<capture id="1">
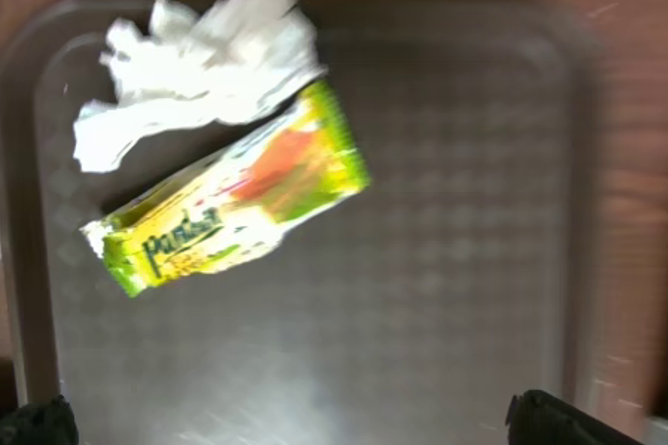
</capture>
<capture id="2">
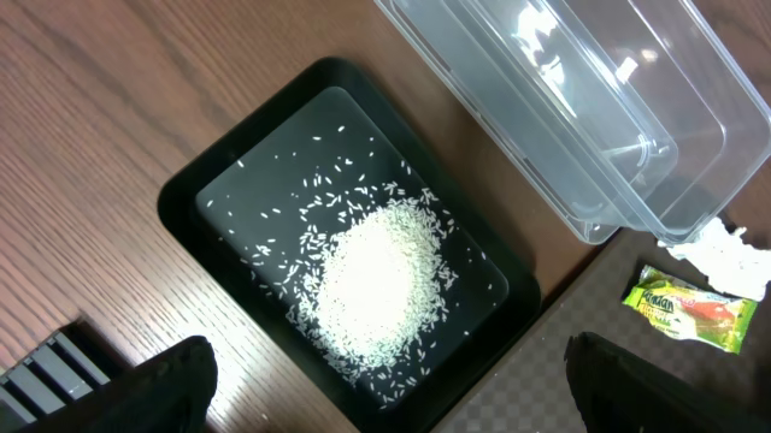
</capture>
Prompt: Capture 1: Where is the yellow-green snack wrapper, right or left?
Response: left

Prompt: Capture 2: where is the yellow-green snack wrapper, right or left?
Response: right

